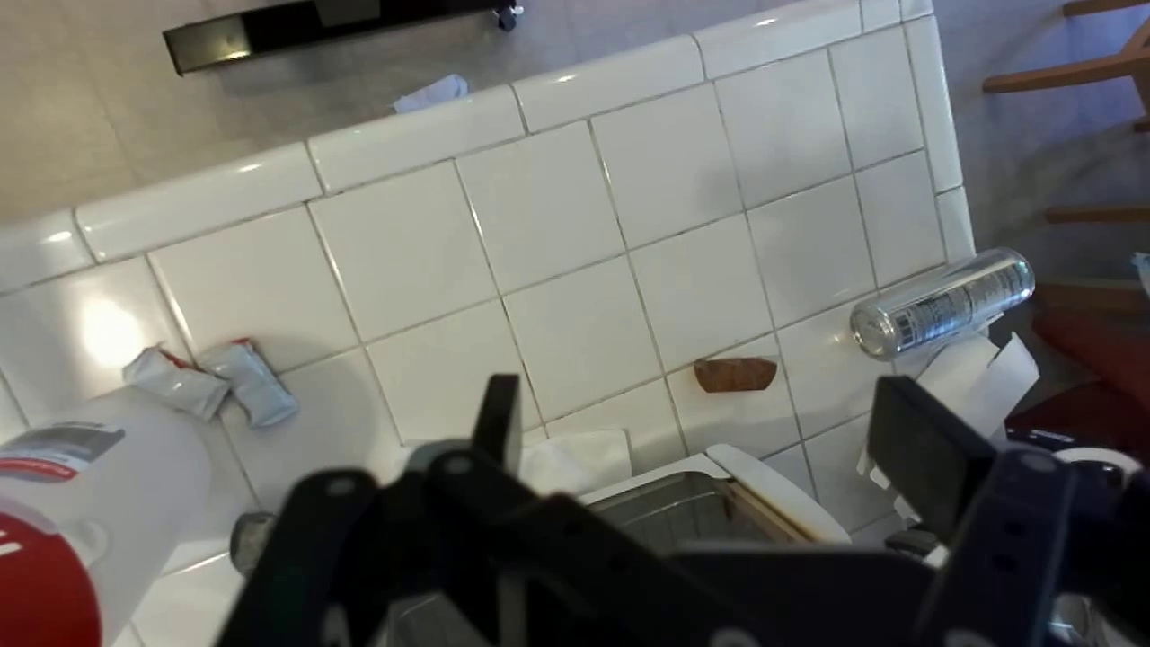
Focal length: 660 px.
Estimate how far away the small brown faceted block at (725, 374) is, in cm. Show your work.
True span ≈ 7.1 cm
Opposite edges: (696, 376), (776, 373)
Apparent span = √((776 − 696)² + (376 − 373)²) = 80 px
Distance from the camera = focal length × true span ÷ apparent span = 660 × 7.1 ÷ 80 = 58.6 cm
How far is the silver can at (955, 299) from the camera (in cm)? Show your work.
True span ≈ 16.2 cm
Opposite edges: (854, 337), (1032, 271)
Apparent span = √((1032 − 854)² + (337 − 271)²) = 190 px
Distance from the camera = focal length × true span ÷ apparent span = 660 × 16.2 ÷ 190 = 56.3 cm
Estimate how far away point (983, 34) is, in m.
1.70
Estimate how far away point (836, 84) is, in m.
0.57
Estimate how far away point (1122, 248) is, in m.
1.92
